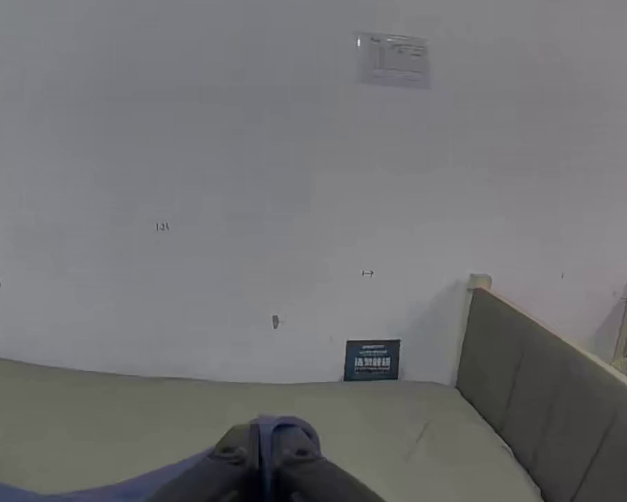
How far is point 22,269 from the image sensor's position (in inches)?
41.61

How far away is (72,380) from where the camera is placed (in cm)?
101.3

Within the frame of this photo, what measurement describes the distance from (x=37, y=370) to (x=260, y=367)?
0.742 metres

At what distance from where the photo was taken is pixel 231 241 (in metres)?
1.112

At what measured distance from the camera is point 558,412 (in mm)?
650

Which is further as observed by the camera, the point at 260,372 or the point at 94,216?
the point at 260,372

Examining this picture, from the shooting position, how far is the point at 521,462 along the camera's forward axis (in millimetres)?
716

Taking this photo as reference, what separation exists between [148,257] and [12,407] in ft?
1.963

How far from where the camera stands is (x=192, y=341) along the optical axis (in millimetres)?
1150

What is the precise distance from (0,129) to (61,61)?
0.309 metres

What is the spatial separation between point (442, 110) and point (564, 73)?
524mm

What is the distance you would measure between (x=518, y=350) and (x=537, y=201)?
1.905 ft

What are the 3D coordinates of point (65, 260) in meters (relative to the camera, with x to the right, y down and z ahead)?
(-0.770, 0.026, 1.069)

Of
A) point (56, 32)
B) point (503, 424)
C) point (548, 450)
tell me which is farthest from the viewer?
point (56, 32)

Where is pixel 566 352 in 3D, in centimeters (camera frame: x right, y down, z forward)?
(51.5, 19.8, 68.1)

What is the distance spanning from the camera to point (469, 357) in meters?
1.089

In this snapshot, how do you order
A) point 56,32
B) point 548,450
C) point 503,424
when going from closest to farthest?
point 548,450, point 503,424, point 56,32

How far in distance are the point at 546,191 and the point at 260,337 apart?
105.2 cm

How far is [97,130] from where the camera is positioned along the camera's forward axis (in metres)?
1.016

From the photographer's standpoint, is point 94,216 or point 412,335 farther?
point 412,335

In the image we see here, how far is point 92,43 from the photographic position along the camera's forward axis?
3.166 ft

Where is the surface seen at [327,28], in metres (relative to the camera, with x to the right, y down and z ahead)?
(0.052, -0.640, 1.028)

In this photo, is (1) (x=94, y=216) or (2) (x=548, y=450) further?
(1) (x=94, y=216)
